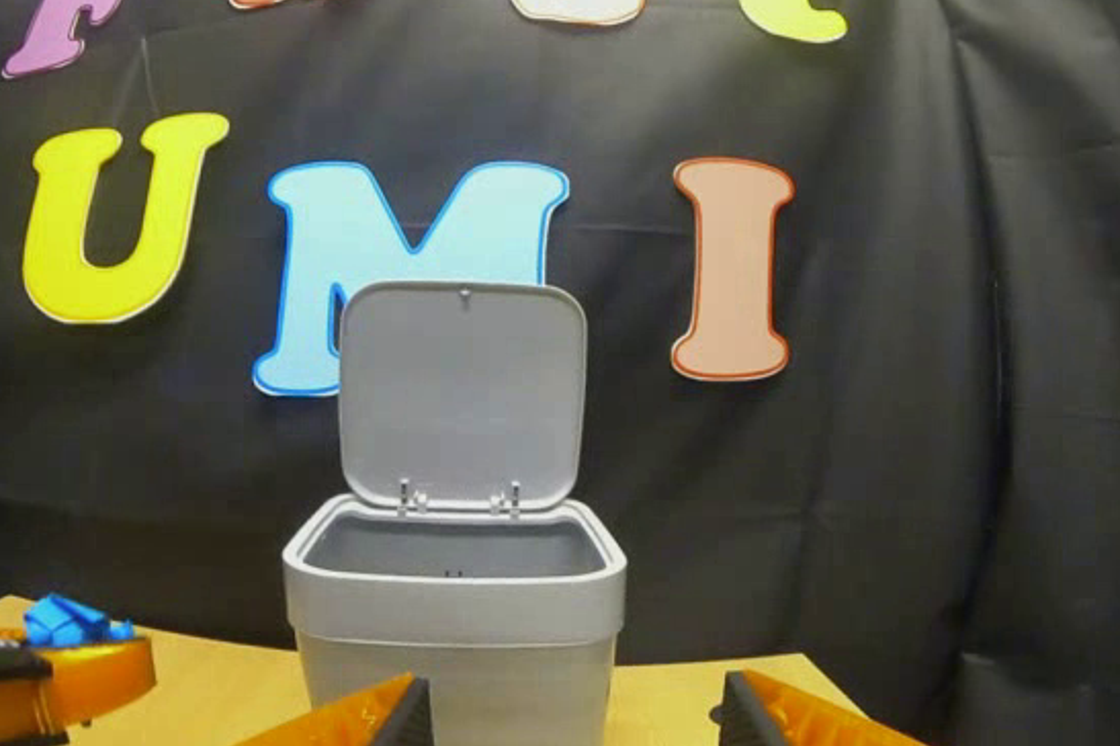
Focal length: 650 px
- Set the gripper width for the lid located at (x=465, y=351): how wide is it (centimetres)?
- 19.1 centimetres
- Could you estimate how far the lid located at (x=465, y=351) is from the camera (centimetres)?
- 48.8 centimetres
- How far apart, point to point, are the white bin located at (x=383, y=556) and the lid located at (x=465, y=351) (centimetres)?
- 20.0 centimetres
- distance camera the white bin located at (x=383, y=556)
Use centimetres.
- 49.9 centimetres
